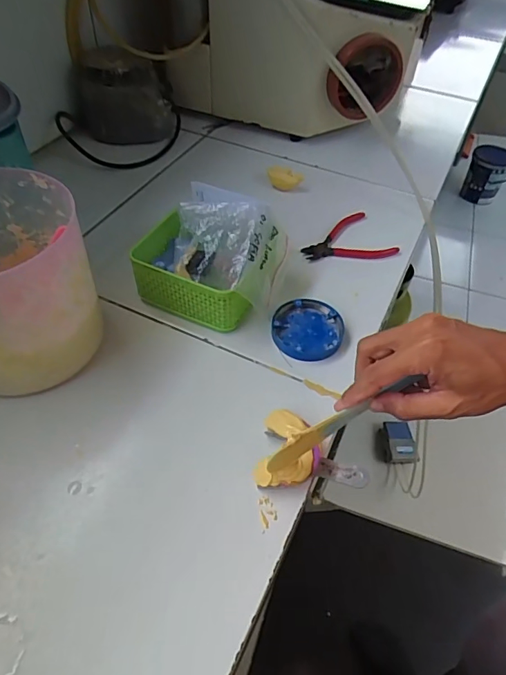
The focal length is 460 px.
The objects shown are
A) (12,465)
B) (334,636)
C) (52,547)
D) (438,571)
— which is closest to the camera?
(52,547)

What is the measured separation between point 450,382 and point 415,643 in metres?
0.965

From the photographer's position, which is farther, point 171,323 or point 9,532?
point 171,323

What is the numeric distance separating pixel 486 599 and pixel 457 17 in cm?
150.2

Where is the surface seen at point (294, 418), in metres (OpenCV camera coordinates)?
(0.038, 0.073, 0.422)

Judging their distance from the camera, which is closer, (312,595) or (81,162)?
(81,162)

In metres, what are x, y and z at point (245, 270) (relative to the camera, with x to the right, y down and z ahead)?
(-0.008, -0.069, 0.474)

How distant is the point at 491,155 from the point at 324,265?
1.845 m

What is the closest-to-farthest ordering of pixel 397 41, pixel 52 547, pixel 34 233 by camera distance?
pixel 52 547 < pixel 34 233 < pixel 397 41

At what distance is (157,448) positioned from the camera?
431 mm

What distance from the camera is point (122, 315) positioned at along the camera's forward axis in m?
0.527

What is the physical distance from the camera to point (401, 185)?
0.715 meters

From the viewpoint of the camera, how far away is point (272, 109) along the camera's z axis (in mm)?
780

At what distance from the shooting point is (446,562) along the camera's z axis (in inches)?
45.09

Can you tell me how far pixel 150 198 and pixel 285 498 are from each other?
46.7 cm

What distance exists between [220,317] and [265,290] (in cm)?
5.7

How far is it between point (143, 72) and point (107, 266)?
0.350 metres

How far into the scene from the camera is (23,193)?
450mm

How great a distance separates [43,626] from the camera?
1.092ft

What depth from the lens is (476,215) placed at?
208.9 cm

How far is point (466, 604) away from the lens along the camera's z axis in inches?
42.59

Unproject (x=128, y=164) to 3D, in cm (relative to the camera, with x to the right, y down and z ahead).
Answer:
(-19.4, -26.9, 72.0)
